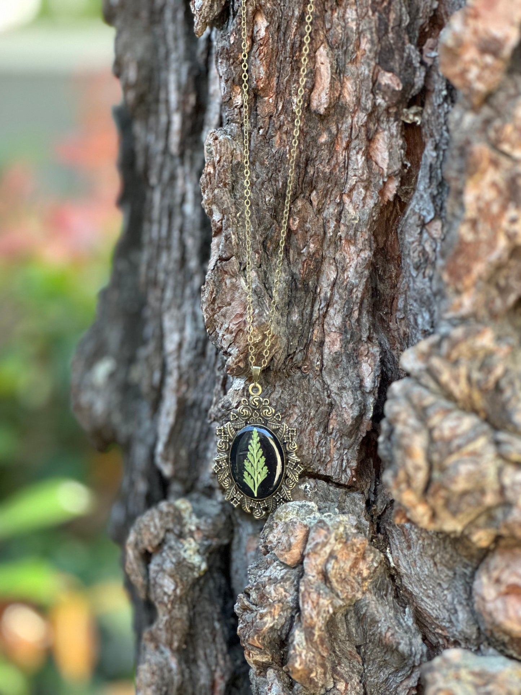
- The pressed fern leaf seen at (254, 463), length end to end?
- ~21 mm
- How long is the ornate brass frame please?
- ~40 mm
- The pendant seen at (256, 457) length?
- ~43 mm
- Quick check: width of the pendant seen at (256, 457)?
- ~25 mm
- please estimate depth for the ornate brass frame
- ~320 mm
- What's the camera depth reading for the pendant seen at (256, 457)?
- ~319 mm
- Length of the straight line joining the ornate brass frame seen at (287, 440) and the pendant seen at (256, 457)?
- ~11 mm
